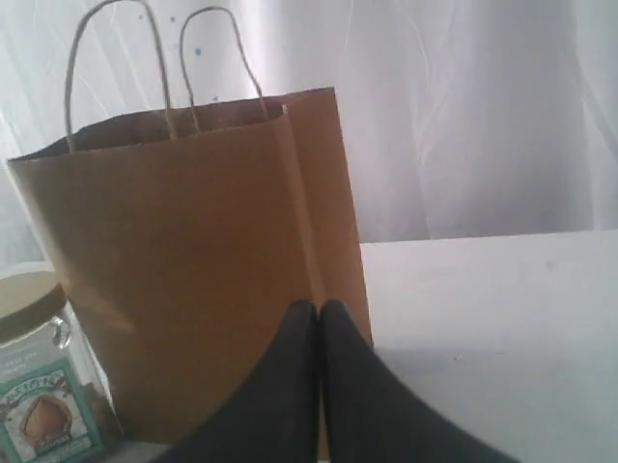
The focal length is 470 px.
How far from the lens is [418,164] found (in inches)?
30.07

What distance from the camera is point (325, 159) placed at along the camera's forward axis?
373 mm

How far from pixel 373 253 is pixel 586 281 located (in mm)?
284

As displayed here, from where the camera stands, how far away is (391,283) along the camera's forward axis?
640mm

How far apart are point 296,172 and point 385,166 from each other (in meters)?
0.49

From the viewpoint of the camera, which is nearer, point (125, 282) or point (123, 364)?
point (125, 282)

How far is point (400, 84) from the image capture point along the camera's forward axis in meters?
0.72

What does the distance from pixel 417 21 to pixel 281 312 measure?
51.4 centimetres

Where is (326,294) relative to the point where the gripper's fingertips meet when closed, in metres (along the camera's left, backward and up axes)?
(-0.015, -0.240, -0.031)

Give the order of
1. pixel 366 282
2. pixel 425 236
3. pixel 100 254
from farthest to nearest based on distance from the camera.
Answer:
pixel 425 236
pixel 366 282
pixel 100 254

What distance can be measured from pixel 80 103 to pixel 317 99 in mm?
717

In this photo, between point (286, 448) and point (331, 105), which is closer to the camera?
point (286, 448)

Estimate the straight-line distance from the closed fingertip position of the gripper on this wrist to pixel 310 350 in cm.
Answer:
2.0

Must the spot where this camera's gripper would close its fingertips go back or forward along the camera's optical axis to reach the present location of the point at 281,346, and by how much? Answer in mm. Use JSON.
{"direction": "back", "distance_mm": 29}

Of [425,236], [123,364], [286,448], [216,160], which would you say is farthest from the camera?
[425,236]

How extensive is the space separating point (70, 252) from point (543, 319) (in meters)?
0.47

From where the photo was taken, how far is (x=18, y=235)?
1.11 metres

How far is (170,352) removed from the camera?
15.21 inches

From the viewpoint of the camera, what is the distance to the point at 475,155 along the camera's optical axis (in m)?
0.73

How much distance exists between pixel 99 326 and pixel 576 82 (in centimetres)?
65.7

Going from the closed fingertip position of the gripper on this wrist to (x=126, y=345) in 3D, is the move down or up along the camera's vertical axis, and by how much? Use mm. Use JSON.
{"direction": "down", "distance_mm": 80}

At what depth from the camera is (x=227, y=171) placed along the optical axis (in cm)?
29.9

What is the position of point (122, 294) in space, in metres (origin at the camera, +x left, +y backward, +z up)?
(0.141, -0.363, -0.063)

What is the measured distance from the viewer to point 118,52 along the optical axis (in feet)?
2.76

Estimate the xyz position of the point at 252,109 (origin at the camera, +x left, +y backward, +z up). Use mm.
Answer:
(51, -440, 95)

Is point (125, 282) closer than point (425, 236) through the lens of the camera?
Yes

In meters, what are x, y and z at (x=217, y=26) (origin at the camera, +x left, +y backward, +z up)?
(0.146, -0.772, 0.299)
